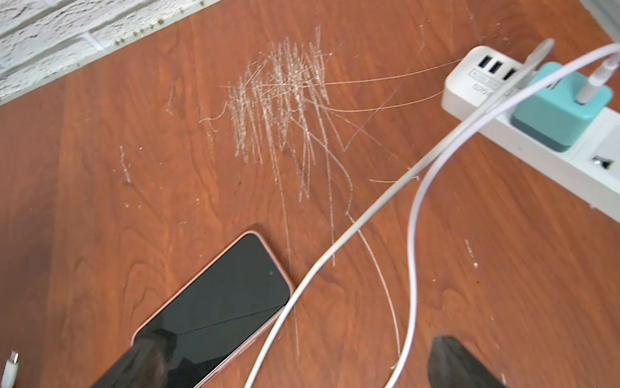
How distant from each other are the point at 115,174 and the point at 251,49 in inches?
8.42

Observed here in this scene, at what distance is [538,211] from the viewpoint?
0.268m

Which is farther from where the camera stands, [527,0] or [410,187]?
[527,0]

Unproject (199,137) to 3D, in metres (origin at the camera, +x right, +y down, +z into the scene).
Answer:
(-0.127, -0.060, 0.378)

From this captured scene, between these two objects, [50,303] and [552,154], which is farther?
[50,303]

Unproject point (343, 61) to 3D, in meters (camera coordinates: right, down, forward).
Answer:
(0.036, -0.135, 0.359)

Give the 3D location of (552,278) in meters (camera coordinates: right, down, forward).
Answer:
(0.172, 0.055, 0.253)

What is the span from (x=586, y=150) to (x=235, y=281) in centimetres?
28.8

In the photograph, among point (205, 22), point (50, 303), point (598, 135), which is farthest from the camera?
point (205, 22)

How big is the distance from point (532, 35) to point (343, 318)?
29.6cm

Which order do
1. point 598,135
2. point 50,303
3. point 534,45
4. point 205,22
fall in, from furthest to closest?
point 205,22
point 50,303
point 534,45
point 598,135

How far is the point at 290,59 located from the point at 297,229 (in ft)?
0.609

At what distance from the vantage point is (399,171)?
1.006 feet

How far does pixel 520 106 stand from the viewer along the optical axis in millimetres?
237

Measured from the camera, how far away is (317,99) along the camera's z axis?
1.159ft

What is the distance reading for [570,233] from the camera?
0.846 ft

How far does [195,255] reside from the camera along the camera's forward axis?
1.090 ft

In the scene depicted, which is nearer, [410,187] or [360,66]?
[410,187]

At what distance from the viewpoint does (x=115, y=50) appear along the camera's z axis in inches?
18.56

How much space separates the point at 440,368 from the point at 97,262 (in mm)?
372

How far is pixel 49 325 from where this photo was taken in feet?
1.149

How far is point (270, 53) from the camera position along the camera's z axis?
1.280ft

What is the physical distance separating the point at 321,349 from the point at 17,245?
0.382 meters
